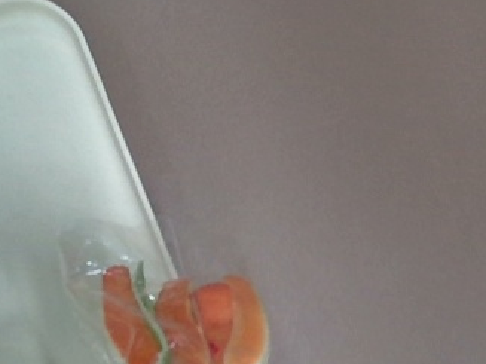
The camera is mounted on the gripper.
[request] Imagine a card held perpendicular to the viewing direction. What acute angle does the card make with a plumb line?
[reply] 76°
